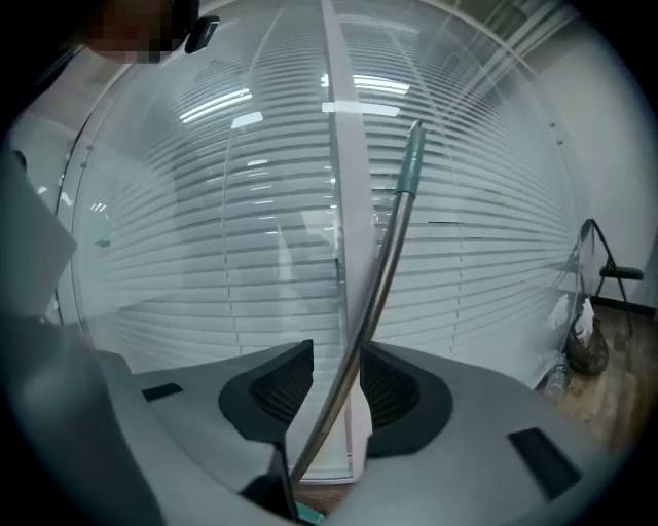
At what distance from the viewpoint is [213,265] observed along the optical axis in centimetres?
18.1

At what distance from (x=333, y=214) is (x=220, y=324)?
215mm

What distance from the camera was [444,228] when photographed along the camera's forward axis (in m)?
0.19

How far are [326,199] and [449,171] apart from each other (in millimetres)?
198

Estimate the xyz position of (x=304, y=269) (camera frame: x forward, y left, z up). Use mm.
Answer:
(186, 32, -5)

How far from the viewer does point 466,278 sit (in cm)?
19.5

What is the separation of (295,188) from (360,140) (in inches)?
4.03

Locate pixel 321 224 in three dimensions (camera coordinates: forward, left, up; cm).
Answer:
(18.3, 1.2, 4.9)

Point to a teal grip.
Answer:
(411, 158)

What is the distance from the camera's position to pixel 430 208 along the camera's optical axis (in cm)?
18.5

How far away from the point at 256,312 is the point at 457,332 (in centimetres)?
30.6

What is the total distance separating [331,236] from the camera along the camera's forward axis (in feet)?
0.60

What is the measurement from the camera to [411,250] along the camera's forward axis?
0.19 m

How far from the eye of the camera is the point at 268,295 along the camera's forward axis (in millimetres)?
187

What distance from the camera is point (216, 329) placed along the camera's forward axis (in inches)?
7.19
